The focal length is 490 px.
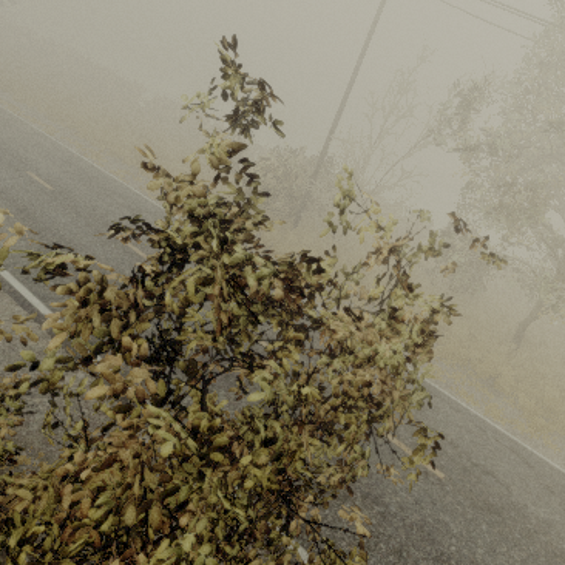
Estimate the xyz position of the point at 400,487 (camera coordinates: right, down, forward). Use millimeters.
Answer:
(2265, 3854, 9157)

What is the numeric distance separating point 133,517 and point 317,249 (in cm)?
1765

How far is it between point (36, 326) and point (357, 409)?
25.9 feet

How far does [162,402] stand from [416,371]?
131 inches

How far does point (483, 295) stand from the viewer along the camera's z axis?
22814 millimetres

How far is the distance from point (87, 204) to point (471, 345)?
1389 centimetres

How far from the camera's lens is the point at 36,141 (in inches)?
878

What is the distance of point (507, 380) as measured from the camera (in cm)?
1492

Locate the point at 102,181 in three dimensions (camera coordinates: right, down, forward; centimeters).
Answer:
(-667, -391, 2035)

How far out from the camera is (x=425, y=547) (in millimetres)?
8035

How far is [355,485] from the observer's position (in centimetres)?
892

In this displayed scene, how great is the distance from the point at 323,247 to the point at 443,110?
827cm

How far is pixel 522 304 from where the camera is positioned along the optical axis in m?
24.9

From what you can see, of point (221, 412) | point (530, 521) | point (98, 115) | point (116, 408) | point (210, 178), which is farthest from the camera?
point (98, 115)

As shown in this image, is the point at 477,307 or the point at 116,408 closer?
the point at 116,408

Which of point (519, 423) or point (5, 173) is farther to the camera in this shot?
point (5, 173)

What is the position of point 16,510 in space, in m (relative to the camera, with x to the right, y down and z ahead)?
(-1.84, 1.61, 3.94)

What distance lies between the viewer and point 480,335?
1807 cm

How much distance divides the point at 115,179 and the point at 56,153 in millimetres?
2603

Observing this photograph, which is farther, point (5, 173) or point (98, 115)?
point (98, 115)

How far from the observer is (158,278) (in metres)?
3.95

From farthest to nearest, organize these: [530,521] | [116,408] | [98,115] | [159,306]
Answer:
[98,115] > [530,521] > [159,306] > [116,408]

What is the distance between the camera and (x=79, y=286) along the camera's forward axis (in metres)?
4.00
